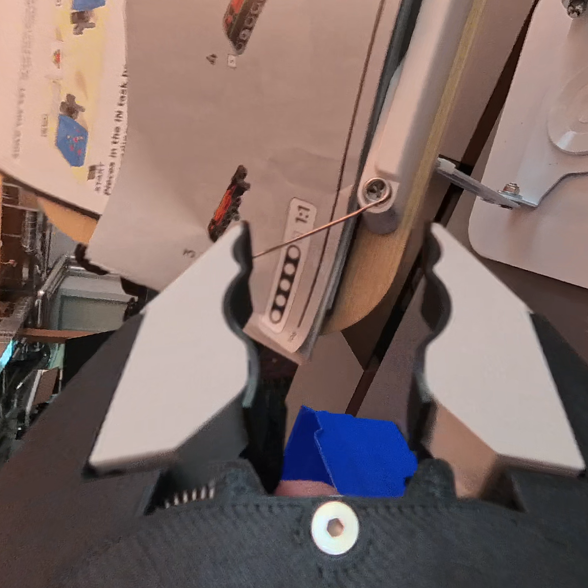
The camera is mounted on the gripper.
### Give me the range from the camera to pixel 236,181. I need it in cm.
17 centimeters.

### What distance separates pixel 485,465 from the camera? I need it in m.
0.06 meters.

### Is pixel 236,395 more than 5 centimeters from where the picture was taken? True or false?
True.

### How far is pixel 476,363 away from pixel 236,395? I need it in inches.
2 inches.

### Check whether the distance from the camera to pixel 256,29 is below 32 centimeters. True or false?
True.

